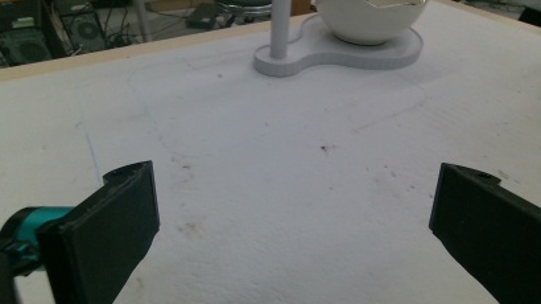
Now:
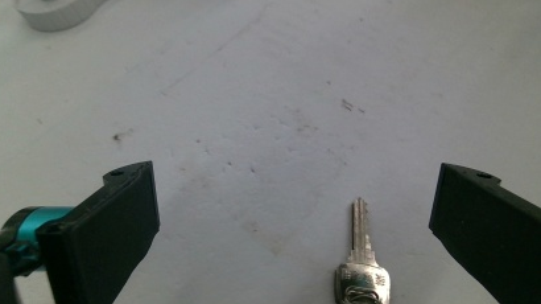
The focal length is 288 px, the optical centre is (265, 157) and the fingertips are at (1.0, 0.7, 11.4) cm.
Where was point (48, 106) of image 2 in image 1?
[271, 117]
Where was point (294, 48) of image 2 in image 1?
[453, 128]
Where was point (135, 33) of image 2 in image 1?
[330, 90]
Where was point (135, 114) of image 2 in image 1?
[335, 138]
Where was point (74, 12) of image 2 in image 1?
[291, 68]
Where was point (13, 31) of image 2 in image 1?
[244, 70]
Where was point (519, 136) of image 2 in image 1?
out of view
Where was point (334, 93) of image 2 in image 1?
[491, 164]
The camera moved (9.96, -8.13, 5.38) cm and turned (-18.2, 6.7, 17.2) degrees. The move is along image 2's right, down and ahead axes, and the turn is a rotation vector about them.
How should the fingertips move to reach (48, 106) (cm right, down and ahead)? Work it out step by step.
In image 1: (271, 117)
Lens distortion: small
With the camera's turn undone = (271, 117) rotated by (18.2, -6.7, -17.2) degrees = (208, 22)
Disparity in x = 208 - 48 = 160 px
Pixels from centre = 208 - 265 = -57 px
Depth = (focal length * move right - pixels from centre * move ahead) / disparity = (288 * 9.96 - (-57) * 5.38) / 160 = (2868.48 - (-306.66)) / 160 = 3175.14 / 160 = 19.8 cm
Right of the camera: about -15.1 cm
Down from the camera: about -3.6 cm
From the fingertips = (right, down, depth) - fingertips = (-15.1, -3.6, 19.8) - (1.0, 0.7, 11.4) = (-16.1, -4.3, 8.4) cm
If I closed now, would that point be between the fingertips? no
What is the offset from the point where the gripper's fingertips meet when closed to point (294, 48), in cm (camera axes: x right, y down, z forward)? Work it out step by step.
In image 1: (453, 128)
Lens distortion: small
With the camera's turn undone = (453, 128) rotated by (18.2, -6.7, -17.2) degrees = (395, -19)
Disparity in x = 395 - 294 = 101 px
Pixels from centre = 395 - 265 = 130 px
Depth = (focal length * move right - pixels from centre * move ahead) / disparity = (288 * 9.96 - 130 * 5.38) / 101 = (2868.48 - 699.4) / 101 = 2169.08 / 101 = 21.5 cm
Right of the camera = (x - centre x) * depth / focal length = (294 - 265) * 21.5 / 288 = 2.2 cm
Down from the camera = (y - centre y) * depth / focal length = (48 - 157) * 21.5 / 288 = -8.1 cm
From the fingertips = (right, down, depth) - fingertips = (2.2, -8.1, 21.5) - (1.0, 0.7, 11.4) = (1.2, -8.8, 10.1) cm
If I closed now, would that point be between the fingertips? no
